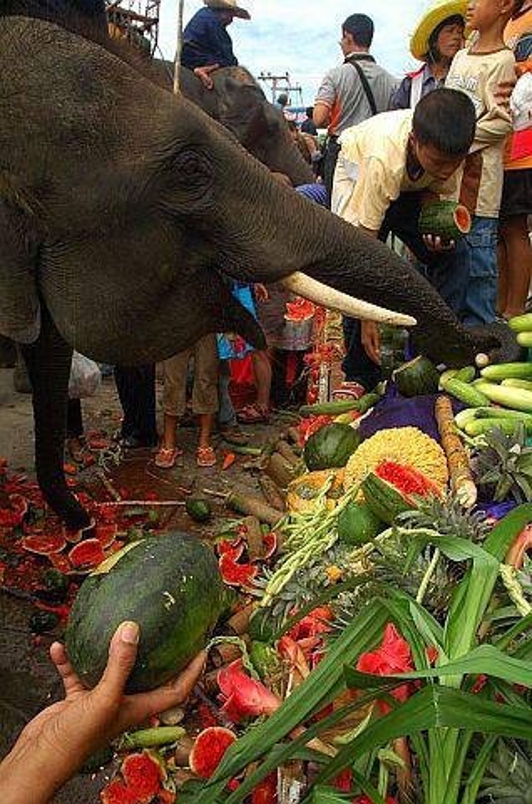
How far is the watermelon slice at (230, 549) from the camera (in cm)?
374.4
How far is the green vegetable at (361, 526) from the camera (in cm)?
277.1
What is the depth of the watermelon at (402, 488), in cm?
271.7
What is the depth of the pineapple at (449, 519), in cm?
239.6
